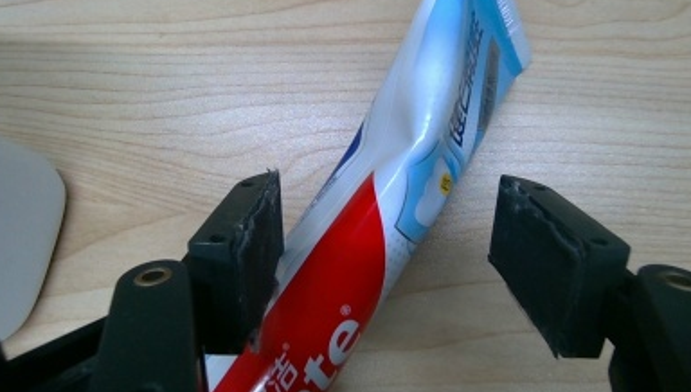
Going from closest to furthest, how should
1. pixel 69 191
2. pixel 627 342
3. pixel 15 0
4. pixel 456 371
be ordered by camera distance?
pixel 627 342, pixel 456 371, pixel 69 191, pixel 15 0

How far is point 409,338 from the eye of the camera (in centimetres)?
12.3

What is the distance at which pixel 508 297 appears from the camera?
123mm

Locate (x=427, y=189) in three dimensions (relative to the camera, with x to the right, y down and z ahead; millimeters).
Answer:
(19, -2, 92)

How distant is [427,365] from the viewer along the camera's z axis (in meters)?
0.121

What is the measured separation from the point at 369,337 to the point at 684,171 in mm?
117

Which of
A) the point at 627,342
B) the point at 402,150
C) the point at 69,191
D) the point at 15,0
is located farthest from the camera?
the point at 15,0

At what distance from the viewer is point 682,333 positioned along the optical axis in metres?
0.052

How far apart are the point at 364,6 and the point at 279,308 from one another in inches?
4.88

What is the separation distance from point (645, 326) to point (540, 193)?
0.115ft

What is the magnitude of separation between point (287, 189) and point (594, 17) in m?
0.130

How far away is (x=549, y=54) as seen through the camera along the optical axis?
139 mm

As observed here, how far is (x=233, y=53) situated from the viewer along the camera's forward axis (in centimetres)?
15.4

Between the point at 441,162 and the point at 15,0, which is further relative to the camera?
the point at 15,0

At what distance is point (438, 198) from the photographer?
95 millimetres

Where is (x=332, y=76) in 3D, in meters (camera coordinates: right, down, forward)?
(-0.005, -0.045, 0.147)

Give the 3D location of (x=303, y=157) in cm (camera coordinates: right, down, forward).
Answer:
(-1.5, -1.4, 14.1)

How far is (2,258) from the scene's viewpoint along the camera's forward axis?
12.2 centimetres

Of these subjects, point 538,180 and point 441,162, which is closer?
point 441,162

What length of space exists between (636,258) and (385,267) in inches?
3.47

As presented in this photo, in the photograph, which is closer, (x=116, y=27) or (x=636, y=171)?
(x=636, y=171)

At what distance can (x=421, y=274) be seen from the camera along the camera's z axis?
0.417 feet

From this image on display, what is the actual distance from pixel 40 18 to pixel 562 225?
21.1 cm
